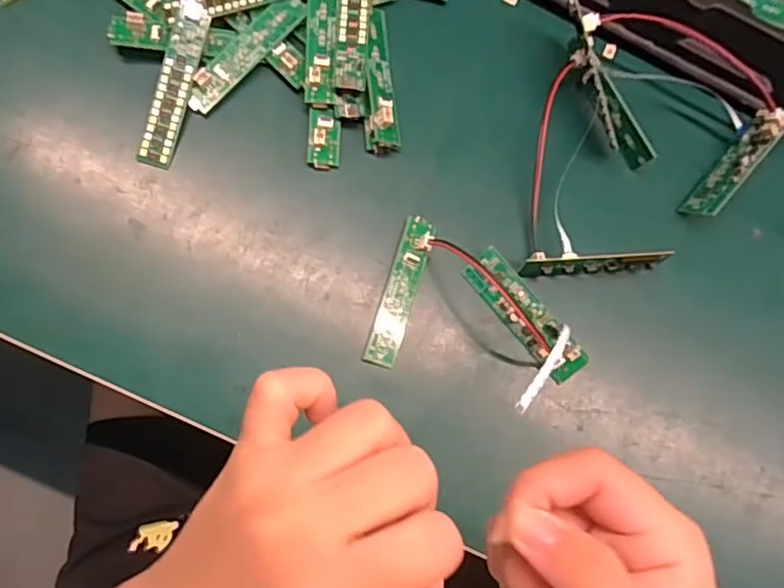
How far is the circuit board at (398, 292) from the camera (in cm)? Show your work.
Opposite edges: (423, 218), (377, 366)
Real size: about 8.5 cm
Size in the image = sqrt((423 - 377)^2 + (366 - 218)^2) = 155 px
Focal length: about 600 px
Distance from the camera = focal length * real size / size in the image = 600 * 8.5 / 155 = 32.9 cm
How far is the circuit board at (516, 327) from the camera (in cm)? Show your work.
Opposite edges: (479, 256), (579, 370)
Real size: about 8.4 cm
Size in the image = sqrt((579 - 479)^2 + (370 - 256)^2) = 152 px
Distance from the camera = focal length * real size / size in the image = 600 * 8.4 / 152 = 33.2 cm
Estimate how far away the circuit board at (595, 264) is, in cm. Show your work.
Opposite edges: (520, 266), (671, 257)
Real size: about 8.4 cm
Size in the image = sqrt((671 - 520)^2 + (266 - 257)^2) = 151 px
Distance from the camera = focal length * real size / size in the image = 600 * 8.4 / 151 = 33.4 cm
